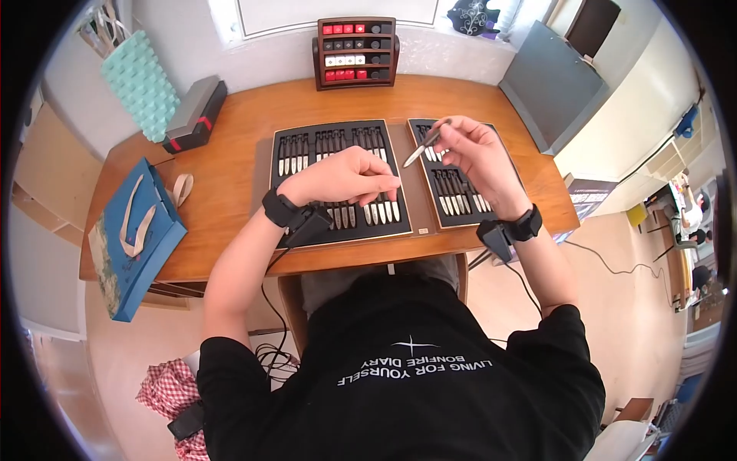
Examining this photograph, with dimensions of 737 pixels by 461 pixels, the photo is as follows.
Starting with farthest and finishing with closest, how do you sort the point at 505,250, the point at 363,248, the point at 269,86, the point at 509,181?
the point at 269,86
the point at 363,248
the point at 505,250
the point at 509,181

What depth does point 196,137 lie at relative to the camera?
0.39m

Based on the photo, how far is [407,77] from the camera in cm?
55.3

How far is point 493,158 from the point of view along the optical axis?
0.25 meters

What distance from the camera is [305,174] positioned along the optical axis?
0.27 m

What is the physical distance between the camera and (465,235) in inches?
14.94

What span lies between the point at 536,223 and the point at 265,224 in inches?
13.56

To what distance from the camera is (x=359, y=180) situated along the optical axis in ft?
0.92

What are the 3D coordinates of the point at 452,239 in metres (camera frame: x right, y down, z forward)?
(0.137, 0.017, 0.379)

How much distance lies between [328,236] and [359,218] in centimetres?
5.7

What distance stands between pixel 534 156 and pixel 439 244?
390 millimetres

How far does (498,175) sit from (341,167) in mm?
191

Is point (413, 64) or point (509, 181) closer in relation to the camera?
point (509, 181)

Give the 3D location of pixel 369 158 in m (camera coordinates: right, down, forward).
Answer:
(-0.002, -0.088, 0.284)

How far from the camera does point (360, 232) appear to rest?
14.18 inches

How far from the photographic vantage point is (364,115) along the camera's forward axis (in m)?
0.48

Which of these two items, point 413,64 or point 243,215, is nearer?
point 243,215

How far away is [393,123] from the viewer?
0.46 m

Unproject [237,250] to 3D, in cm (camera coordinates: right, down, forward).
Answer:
(-16.8, 2.7, 26.1)

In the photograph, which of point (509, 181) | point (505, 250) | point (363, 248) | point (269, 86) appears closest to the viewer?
point (509, 181)

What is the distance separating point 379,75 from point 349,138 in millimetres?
185

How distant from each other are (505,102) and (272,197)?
68.2cm

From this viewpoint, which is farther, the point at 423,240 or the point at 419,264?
the point at 419,264
